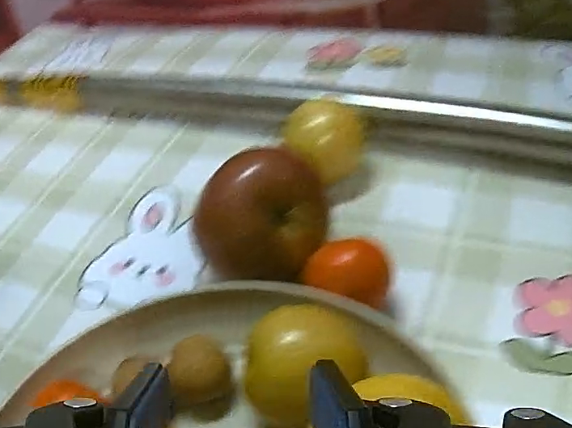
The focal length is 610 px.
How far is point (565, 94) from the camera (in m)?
0.36
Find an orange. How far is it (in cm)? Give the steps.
Position in the image: (353, 269)
Opposite edges: (313, 254), (390, 279)
Apparent size = sqrt((390 - 313)**2 + (279 - 254)**2) = 81 px
Physical size ~ 3.5 cm
Distance = focal length * physical size / apparent size = 610 * 3.5 / 81 = 26.4 cm
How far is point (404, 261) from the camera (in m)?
0.29
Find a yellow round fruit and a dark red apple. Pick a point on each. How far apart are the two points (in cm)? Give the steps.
Yellow round fruit: pixel (290, 338), depth ~ 21.2 cm
Dark red apple: pixel (264, 211), depth ~ 26.2 cm
Gap in the image plane ~ 4.8 cm
Depth gap = 26.2 - 21.2 = 5.0 cm
Distance = sqrt(gap in the image plane**2 + depth gap**2) = sqrt(4.8**2 + 5.0**2) = 6.9 cm
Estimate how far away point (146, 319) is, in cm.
26.6
